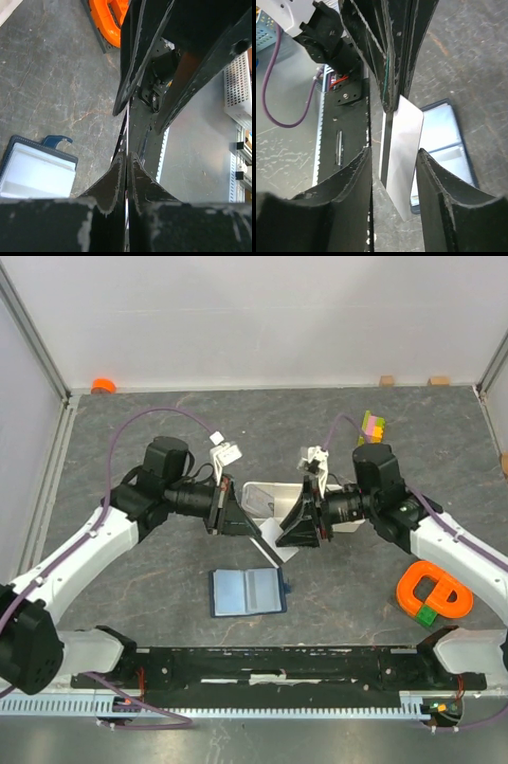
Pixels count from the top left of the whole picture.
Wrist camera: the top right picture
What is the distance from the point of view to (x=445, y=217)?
2.31 inches

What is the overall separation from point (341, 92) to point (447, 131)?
0.844ft

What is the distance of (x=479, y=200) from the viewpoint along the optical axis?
0.07 m

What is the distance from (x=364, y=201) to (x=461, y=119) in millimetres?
282

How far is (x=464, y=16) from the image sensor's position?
426 mm

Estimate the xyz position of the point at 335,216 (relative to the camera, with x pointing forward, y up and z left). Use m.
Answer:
(0.060, -0.024, 0.012)

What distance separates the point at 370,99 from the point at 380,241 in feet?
0.86

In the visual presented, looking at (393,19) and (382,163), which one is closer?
(393,19)

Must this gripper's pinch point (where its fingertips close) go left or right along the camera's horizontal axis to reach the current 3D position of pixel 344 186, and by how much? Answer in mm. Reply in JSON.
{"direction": "left", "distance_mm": 22}

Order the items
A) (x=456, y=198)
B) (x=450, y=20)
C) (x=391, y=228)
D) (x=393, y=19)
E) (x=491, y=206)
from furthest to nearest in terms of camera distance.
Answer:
(x=450, y=20), (x=391, y=228), (x=393, y=19), (x=456, y=198), (x=491, y=206)

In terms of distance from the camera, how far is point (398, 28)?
0.12m

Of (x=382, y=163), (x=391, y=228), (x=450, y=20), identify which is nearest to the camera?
(x=382, y=163)

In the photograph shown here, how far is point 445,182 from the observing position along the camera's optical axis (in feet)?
0.29

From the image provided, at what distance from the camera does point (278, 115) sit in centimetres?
59.5

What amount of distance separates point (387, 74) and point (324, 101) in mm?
406

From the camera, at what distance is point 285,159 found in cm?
51.7

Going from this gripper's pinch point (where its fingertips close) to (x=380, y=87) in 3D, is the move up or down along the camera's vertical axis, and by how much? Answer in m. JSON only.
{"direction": "up", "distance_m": 0.043}

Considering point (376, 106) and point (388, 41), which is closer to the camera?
point (388, 41)

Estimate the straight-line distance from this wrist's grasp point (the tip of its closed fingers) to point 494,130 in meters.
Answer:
0.23

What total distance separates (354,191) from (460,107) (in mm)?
311

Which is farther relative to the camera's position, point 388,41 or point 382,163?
point 382,163

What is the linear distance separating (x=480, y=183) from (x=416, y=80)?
21.8cm

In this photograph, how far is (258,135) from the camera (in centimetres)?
60.5

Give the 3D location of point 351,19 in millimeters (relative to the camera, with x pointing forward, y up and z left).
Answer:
(160, 75, 21)

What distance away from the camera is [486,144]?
0.32 meters

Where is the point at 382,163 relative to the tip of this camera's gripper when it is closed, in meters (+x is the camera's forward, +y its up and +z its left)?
(0.040, -0.014, 0.007)

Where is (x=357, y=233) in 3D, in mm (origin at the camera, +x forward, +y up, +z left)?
(91, -43, 10)
